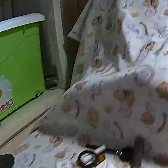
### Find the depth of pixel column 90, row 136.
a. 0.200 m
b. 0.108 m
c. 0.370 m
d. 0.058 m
c

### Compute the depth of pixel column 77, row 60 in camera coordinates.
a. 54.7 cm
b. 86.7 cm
a

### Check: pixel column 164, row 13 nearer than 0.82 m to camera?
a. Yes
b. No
a

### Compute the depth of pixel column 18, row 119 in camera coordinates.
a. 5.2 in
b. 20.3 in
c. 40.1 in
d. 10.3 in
b

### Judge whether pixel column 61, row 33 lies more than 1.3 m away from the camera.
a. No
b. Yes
a

